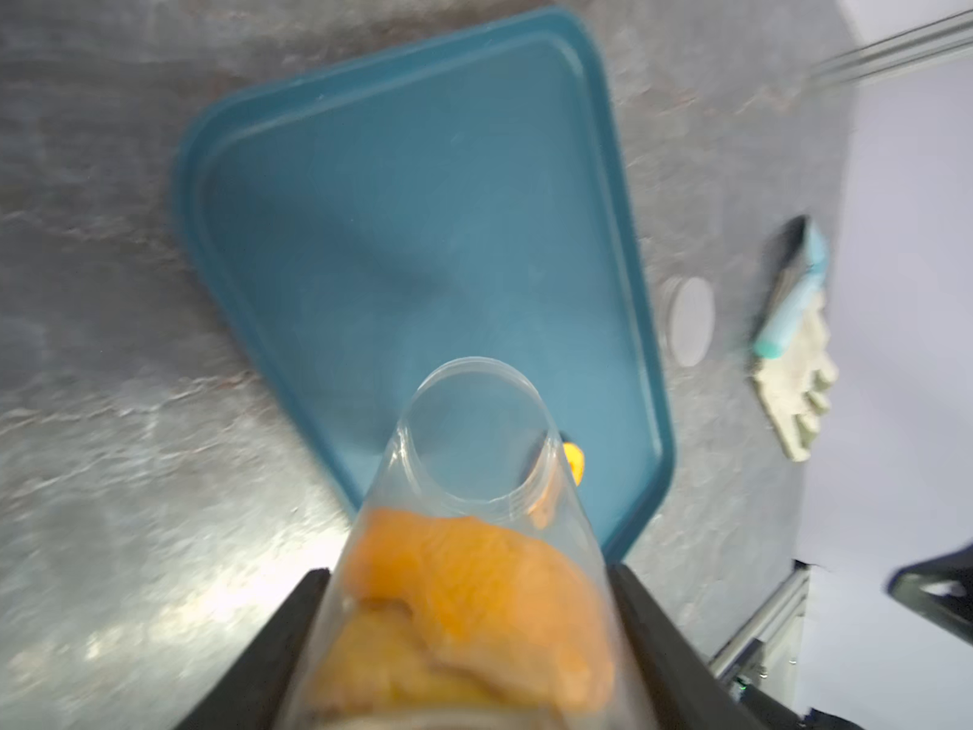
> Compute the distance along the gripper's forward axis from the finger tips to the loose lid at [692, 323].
about 23.3cm
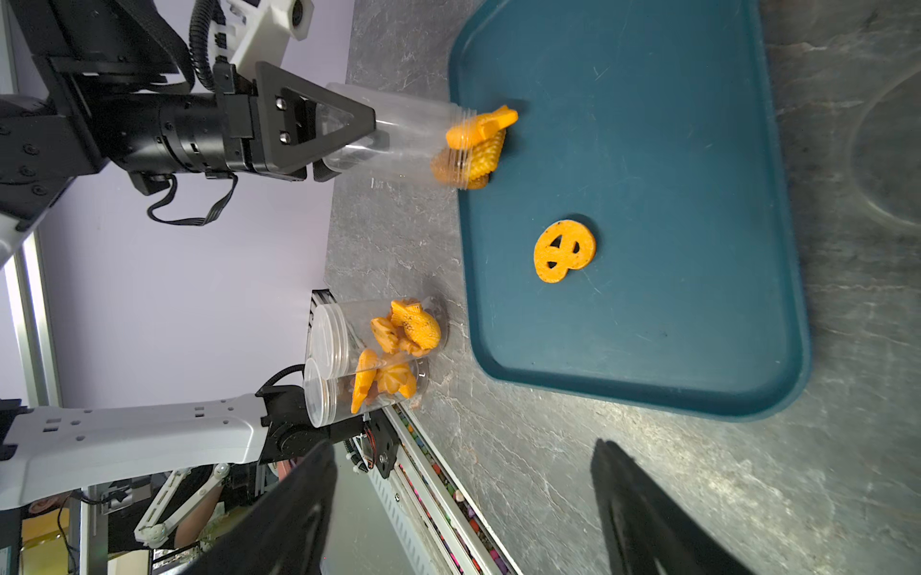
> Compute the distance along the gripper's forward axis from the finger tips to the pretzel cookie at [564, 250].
about 15.2cm
